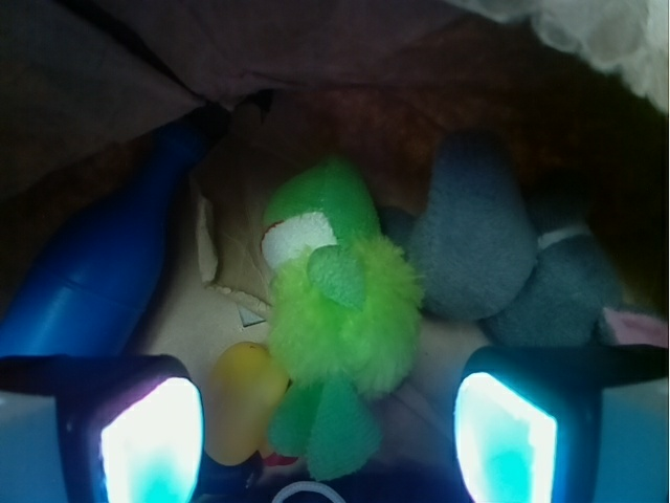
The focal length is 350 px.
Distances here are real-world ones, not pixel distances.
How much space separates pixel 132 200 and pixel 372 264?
7.2cm

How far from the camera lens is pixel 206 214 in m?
0.105

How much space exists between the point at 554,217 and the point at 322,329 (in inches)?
2.44

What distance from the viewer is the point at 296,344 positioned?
0.259 feet

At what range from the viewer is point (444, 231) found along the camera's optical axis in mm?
77

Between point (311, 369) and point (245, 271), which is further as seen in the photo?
point (245, 271)

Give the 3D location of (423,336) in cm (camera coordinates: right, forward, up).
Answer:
(3.1, 10.3, -2.4)

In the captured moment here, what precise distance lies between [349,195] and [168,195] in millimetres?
59

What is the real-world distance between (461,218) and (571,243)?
28 mm

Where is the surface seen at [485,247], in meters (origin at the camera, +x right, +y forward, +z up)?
(0.037, 0.076, 0.002)

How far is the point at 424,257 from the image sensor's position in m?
0.080

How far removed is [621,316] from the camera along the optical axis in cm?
7.0

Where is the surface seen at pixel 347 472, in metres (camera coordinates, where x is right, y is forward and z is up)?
(0.006, 0.073, -0.047)

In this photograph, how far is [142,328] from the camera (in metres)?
0.113

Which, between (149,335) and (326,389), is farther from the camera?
(149,335)

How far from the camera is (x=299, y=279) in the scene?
8.0cm

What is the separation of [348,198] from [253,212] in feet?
0.126

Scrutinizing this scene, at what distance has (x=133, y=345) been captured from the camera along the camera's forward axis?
112 millimetres

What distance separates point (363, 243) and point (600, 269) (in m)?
0.055

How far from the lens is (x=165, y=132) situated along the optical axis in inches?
4.04

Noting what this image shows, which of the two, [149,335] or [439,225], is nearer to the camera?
[439,225]
